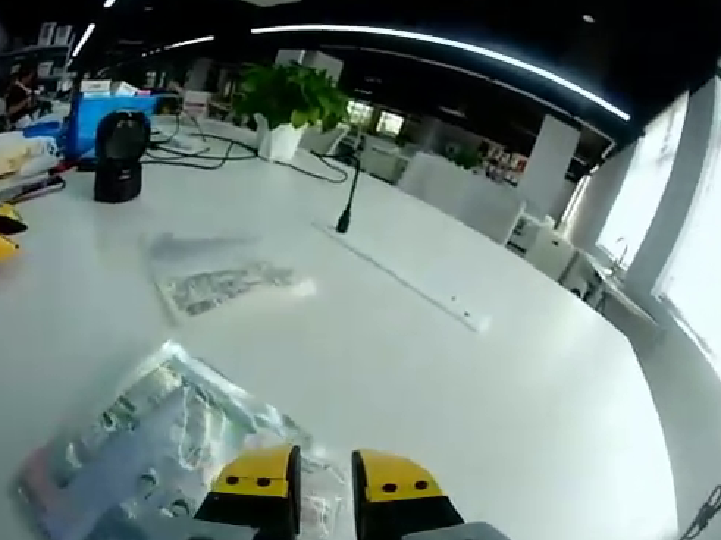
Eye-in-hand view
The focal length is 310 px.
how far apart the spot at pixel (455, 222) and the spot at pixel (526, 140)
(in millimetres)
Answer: approx. 4811 millimetres
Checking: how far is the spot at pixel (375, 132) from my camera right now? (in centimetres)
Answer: approx. 528.6 centimetres
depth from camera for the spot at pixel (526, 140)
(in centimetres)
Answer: approx. 440.9 centimetres
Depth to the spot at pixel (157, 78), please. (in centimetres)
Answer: approx. 419.6 centimetres
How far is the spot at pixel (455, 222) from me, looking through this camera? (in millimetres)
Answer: approx. 893 millimetres
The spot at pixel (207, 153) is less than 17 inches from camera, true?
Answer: no
